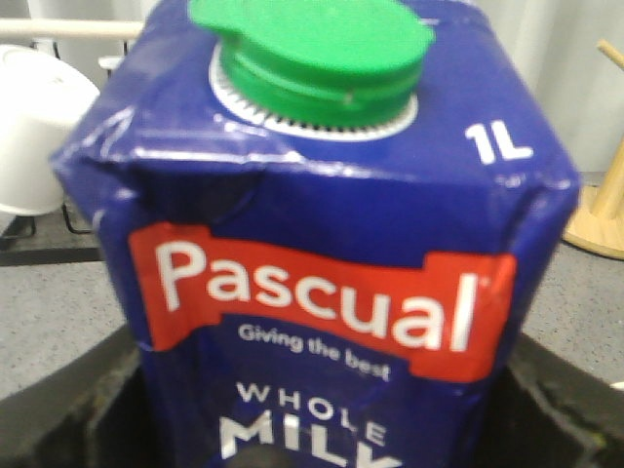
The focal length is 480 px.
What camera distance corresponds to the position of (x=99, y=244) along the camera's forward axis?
0.062 metres

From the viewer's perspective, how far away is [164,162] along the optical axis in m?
0.055

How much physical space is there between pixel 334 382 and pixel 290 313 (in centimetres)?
1.5

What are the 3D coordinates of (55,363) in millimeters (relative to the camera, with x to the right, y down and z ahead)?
(-160, 93, 299)

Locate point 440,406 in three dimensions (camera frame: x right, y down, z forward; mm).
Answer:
(19, 29, 73)

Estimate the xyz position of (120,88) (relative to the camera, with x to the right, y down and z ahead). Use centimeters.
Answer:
(-2.6, -1.7, 6.5)

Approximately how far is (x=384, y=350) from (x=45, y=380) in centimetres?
5.1

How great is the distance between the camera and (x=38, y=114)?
1.016 ft

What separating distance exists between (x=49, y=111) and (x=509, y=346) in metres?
0.323

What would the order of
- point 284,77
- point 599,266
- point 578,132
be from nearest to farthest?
point 284,77
point 599,266
point 578,132

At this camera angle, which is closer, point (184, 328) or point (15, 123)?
point (184, 328)

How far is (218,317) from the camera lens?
0.068 m

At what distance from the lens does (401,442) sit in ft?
0.258

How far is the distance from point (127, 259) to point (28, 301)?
342mm

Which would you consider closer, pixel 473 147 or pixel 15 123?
pixel 473 147

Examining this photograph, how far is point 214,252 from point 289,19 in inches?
1.24

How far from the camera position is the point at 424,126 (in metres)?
0.061

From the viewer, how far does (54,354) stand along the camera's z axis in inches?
12.01

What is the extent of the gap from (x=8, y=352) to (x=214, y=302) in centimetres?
30.8

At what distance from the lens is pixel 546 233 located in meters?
0.057

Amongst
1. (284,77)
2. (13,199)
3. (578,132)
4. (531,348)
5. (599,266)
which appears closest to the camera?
(284,77)

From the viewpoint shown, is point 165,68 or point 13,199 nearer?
point 165,68

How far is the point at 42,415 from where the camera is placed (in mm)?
65
